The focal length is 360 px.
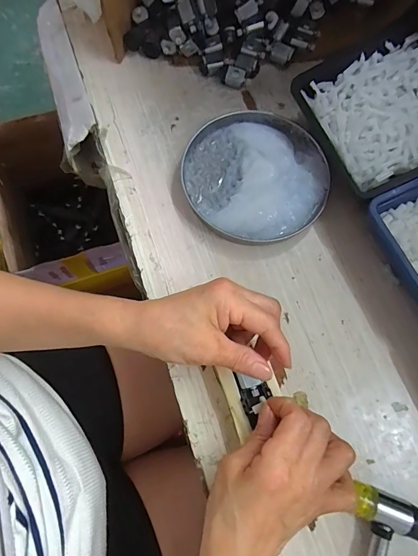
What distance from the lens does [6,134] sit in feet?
2.38

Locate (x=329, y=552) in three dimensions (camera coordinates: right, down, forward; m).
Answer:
(0.094, 0.215, 0.282)

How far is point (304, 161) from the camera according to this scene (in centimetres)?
36.6

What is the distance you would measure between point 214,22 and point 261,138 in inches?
5.94

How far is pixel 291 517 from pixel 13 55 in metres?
1.57

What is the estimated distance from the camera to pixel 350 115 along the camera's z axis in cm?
34.7

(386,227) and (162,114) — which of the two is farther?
(162,114)

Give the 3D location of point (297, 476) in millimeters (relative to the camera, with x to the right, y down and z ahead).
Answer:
(56, 125, 227)

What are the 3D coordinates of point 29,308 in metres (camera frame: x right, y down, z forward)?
(-0.135, 0.023, 0.273)

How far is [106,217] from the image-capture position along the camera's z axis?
33.13 inches

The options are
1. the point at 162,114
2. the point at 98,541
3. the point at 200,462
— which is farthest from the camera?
the point at 162,114

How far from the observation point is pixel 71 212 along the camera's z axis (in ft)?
2.75

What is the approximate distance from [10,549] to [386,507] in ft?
0.86

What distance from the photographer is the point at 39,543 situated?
0.27 meters

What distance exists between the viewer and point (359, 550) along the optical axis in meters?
0.28

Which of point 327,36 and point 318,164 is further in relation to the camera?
point 327,36

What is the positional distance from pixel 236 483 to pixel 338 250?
0.23 meters

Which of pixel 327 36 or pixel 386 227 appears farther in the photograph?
pixel 327 36

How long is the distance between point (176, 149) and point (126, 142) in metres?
0.05

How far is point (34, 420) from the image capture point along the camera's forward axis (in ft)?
1.07

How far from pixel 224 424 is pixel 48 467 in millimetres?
155

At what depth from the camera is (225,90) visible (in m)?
0.41

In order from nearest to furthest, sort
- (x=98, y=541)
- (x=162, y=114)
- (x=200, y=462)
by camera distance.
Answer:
(x=200, y=462) → (x=98, y=541) → (x=162, y=114)
